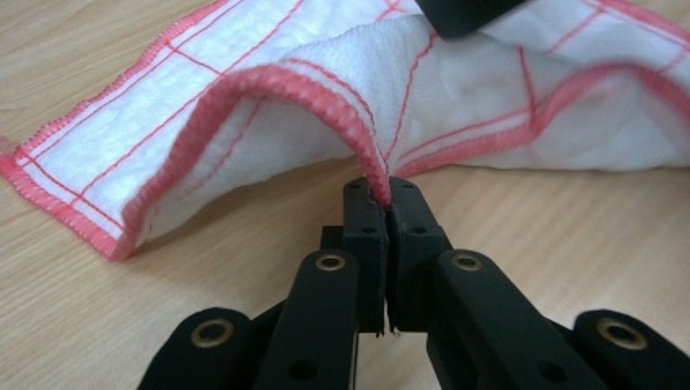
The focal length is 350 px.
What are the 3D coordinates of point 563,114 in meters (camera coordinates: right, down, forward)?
(0.087, -0.032, 0.139)

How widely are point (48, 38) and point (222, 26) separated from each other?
0.328 feet

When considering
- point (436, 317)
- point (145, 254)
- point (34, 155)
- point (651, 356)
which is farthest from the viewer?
point (34, 155)

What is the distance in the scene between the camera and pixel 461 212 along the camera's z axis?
138 mm

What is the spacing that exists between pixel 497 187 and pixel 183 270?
0.126m

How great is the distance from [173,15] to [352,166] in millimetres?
151

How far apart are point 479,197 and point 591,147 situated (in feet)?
0.165

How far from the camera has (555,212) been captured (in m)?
0.137

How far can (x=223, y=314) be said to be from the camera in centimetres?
6.1

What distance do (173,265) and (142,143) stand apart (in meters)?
0.063

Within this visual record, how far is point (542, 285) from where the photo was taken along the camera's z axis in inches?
4.86

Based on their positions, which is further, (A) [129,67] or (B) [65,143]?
(A) [129,67]

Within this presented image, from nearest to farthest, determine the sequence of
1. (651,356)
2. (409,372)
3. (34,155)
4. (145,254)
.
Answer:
(651,356) < (409,372) < (145,254) < (34,155)

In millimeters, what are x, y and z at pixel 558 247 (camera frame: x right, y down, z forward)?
(79, 19, 130)

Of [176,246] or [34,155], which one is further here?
[34,155]

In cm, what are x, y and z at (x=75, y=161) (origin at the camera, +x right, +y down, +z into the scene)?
(-11.9, -1.5, 15.5)

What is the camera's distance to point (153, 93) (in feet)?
0.572

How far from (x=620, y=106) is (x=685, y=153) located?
0.111 ft

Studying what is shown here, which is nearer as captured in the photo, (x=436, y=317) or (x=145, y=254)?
(x=436, y=317)

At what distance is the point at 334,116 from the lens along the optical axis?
70 millimetres

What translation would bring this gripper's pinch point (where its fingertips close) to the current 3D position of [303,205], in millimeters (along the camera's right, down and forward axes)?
(-26, -3, 28)

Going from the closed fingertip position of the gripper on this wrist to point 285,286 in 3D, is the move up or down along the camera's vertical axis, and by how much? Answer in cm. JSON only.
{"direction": "down", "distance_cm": 2.5}

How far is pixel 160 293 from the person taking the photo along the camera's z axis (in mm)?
126

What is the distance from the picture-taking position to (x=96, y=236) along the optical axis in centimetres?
13.6

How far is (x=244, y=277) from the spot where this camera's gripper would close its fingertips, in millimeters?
53

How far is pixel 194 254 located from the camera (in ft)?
0.435

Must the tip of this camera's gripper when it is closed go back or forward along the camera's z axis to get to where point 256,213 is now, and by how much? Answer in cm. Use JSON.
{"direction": "forward", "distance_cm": 2.7}
